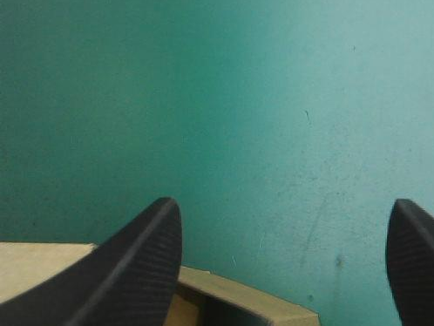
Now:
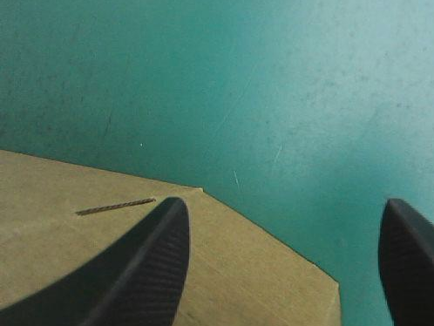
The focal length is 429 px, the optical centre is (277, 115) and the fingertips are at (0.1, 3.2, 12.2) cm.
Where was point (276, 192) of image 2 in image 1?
[263, 265]
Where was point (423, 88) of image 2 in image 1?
[350, 180]
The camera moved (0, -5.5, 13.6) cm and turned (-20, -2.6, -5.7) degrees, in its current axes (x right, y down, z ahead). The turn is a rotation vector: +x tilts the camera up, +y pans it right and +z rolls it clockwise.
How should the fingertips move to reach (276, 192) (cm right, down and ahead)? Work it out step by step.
Same point in image 1: (263, 265)
Lens distortion: small
Without the rotation = (263, 265) rotated by (20, 2.6, 5.7) degrees = (276, 109)
Parallax in y = 109 − 192 = -83 px
Pixels from centre = 109 − 115 = -6 px
Depth = (focal length × move down − pixels from centre × move ahead) ÷ parallax = (429 × (-5.5) − (-6) × 13.6) ÷ (-83) = (-2359.5 − (-81.6)) ÷ (-83) = -2277.9 ÷ (-83) = 27.4 cm
Right of the camera = (x − centre x) × depth ÷ focal length = (276 − 277) × 27.4 ÷ 429 = -0.1 cm
Down from the camera = (y − centre y) × depth ÷ focal length = (192 − 115) × 27.4 ÷ 429 = 4.9 cm
Offset = (right, down, depth) − fingertips = (-0.1, 4.9, 27.4) − (0.1, 3.2, 12.2) = (-0.2, 1.7, 15.2) cm
If I closed now, would that point be between the fingertips? no
